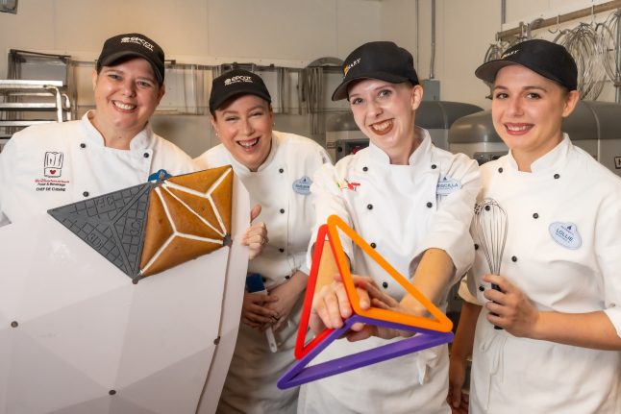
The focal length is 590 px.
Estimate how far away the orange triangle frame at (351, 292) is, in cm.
93.2
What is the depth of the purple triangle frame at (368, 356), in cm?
91.9
